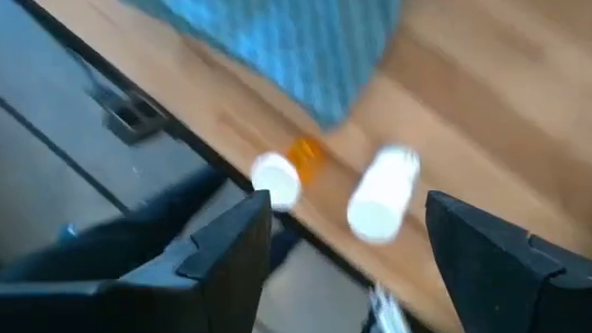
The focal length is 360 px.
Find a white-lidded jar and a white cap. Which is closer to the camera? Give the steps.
White-lidded jar: at (378, 204), depth ≈ 25.6 cm
White cap: at (273, 173), depth ≈ 30.4 cm
Comparison: 25.6 < 30.4
Closer to the camera: white-lidded jar
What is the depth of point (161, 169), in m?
1.724
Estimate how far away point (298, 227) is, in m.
0.403
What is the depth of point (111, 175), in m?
1.916
